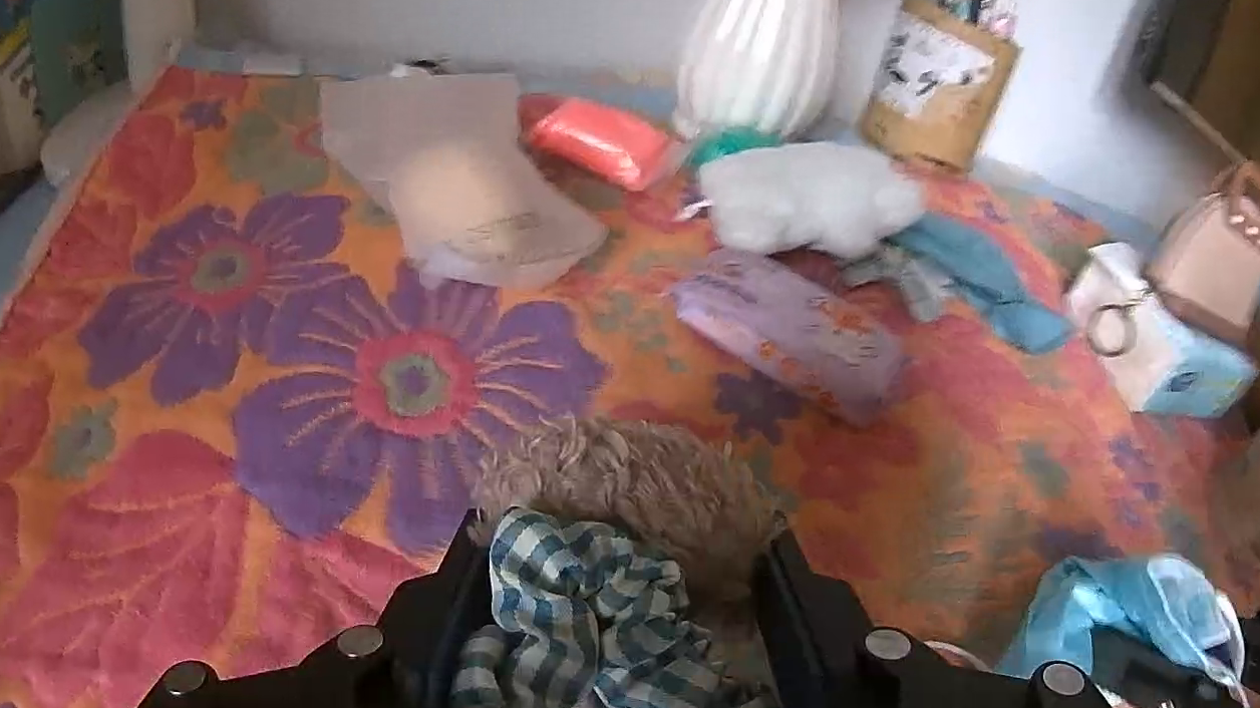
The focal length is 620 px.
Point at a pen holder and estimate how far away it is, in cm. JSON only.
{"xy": [939, 93], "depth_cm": 35.5}
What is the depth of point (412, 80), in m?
0.227
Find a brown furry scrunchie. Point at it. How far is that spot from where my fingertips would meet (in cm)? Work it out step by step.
Where the fingertips would meet: at (619, 527), depth ≈ 13.1 cm
Brown furry scrunchie: at (628, 474), depth ≈ 10.5 cm
Ahead = object depth − fingertip depth = 10.5 − 13.1 = -2.6 cm
Right of the fingertips ≈ 0.2 cm
Down from the fingertips ≈ -1.6 cm
Total distance = √(ahead² + right² + down²) = √((-2.6)² + 0.2² + (-1.6)²) = 3.1 cm
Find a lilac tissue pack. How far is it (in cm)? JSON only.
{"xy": [789, 334], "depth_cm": 20.2}
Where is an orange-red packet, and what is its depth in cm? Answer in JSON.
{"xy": [593, 138], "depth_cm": 26.9}
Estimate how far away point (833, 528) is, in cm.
17.2
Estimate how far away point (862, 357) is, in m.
0.200
